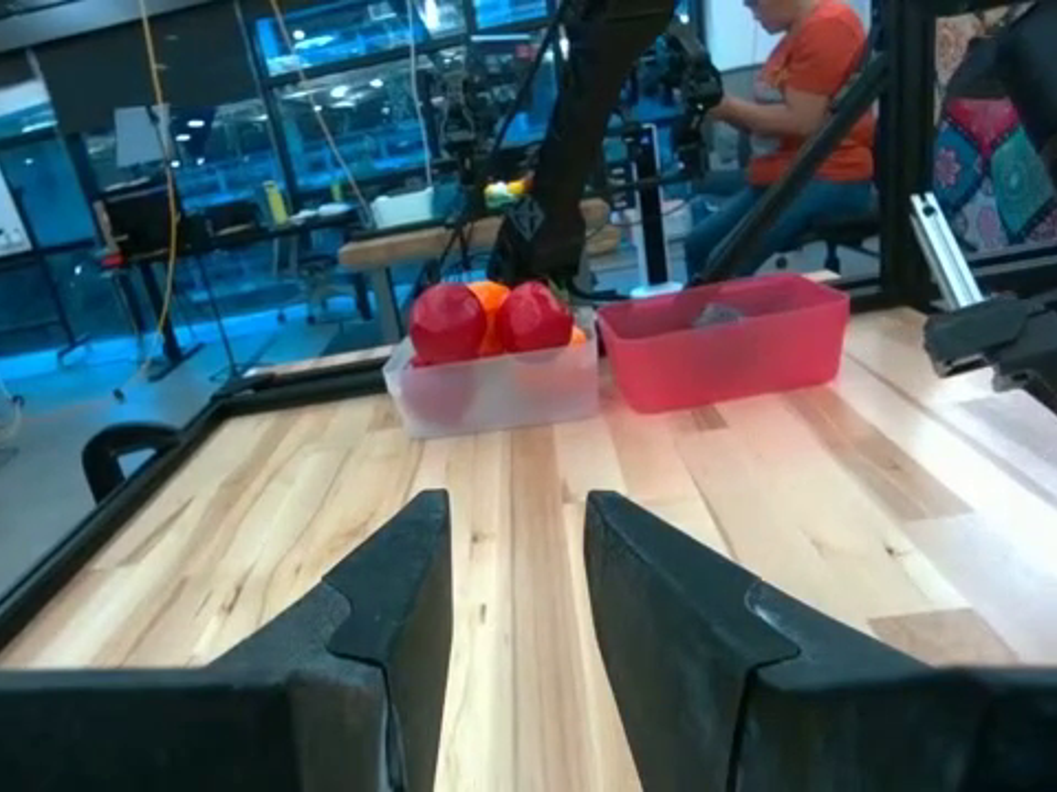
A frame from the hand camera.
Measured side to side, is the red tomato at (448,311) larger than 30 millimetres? Yes
